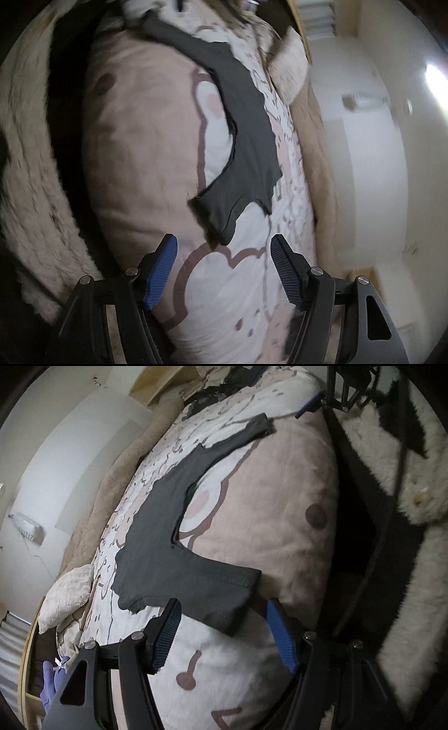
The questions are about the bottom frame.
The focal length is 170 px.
i need the depth for the plush pink-and-white cartoon-print blanket @ (280,500)

approx. 13.9 centimetres

How far does the camera sit from the point at (297,646)?

approx. 6.5 centimetres

Find the difference in distance from the camera, the point at (162,427) versus the dark grey t-shirt @ (167,545).

approx. 75.8 centimetres

Compared with the point at (244,683), is the point at (224,415) closer to the camera?

no

How far off is the plush pink-and-white cartoon-print blanket @ (280,500) from the dark grey t-shirt @ (167,545)?

approx. 15.0 centimetres

